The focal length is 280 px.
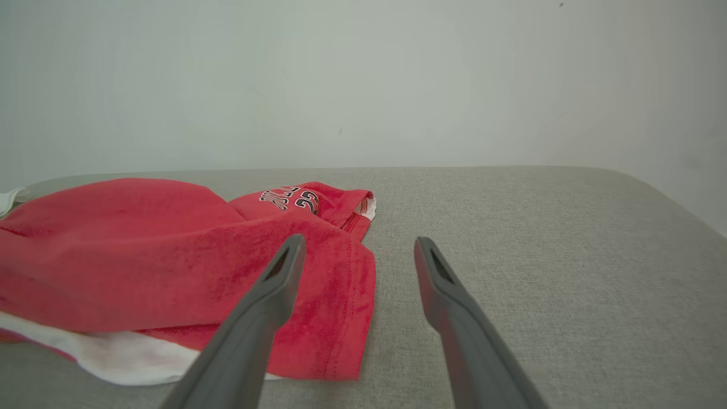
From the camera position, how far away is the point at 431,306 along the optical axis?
0.276 ft

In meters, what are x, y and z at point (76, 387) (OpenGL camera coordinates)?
(-0.175, -0.112, -0.160)

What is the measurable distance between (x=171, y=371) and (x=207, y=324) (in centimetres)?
3.2

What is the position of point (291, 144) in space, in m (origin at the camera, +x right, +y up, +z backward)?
(-0.152, 0.130, -0.601)

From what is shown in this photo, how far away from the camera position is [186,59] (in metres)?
0.525

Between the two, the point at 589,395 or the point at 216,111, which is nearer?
the point at 589,395

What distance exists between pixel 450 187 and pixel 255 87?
428 mm

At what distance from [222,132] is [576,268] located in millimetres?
645

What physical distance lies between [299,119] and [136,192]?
408 millimetres

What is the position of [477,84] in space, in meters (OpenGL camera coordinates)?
(0.206, 0.213, -0.494)

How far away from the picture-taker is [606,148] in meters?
0.531

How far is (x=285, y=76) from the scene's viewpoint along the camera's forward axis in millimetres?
522

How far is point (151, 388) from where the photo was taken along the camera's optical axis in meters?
0.158

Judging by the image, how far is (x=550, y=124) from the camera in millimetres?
517

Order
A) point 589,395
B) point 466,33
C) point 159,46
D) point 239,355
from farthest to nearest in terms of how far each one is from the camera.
point 159,46 → point 466,33 → point 589,395 → point 239,355

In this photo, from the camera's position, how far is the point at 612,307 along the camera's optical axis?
0.186 m

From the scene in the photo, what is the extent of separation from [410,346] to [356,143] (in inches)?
18.38

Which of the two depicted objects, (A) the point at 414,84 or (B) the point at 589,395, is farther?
(A) the point at 414,84

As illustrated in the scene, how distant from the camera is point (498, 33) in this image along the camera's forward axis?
0.446 m

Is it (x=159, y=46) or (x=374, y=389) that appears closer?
(x=374, y=389)

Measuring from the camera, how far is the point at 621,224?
0.264 meters

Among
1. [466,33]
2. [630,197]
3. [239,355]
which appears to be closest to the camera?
[239,355]

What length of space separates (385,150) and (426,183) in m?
0.256
